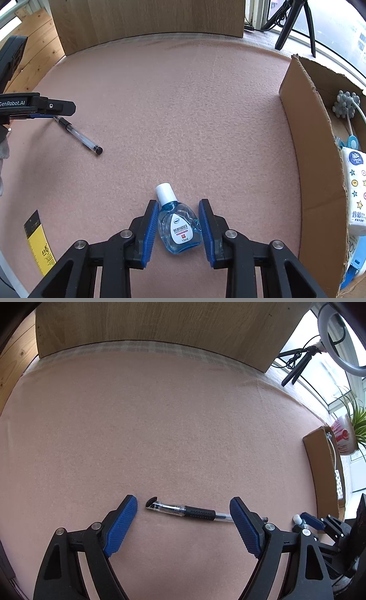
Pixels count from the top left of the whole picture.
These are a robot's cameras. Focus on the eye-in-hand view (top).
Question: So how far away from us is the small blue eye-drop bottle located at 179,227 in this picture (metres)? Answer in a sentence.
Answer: The small blue eye-drop bottle located at 179,227 lies at roughly 0.094 metres from the camera.

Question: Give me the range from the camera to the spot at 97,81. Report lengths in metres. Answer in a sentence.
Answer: In camera coordinates, the spot at 97,81 has a depth of 0.221 metres.

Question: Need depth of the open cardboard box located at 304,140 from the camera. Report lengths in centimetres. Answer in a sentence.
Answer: The open cardboard box located at 304,140 sits 11.3 centimetres from the camera.

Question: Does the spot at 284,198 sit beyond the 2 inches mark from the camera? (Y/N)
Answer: Y

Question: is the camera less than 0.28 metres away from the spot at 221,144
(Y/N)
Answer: Y

